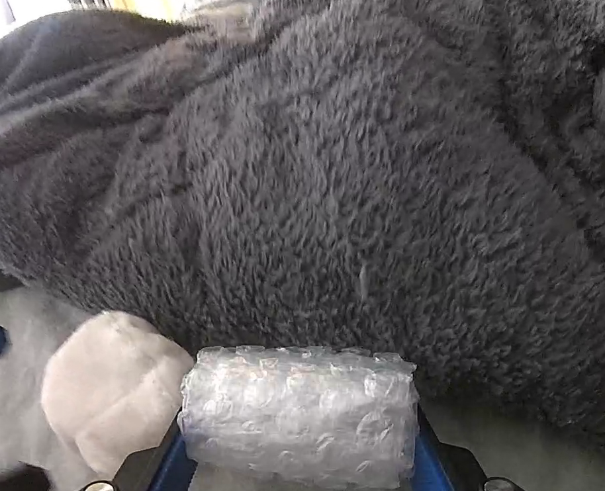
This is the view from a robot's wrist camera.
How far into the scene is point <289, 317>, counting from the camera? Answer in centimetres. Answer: 12.5 centimetres.
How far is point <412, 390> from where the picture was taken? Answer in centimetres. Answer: 9.3 centimetres.
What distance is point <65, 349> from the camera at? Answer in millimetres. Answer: 149 millimetres.
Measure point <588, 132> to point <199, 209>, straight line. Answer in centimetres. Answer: 15.7 centimetres.
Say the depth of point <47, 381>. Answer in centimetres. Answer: 14.0 centimetres.
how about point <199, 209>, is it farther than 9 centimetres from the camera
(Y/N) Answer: Y.
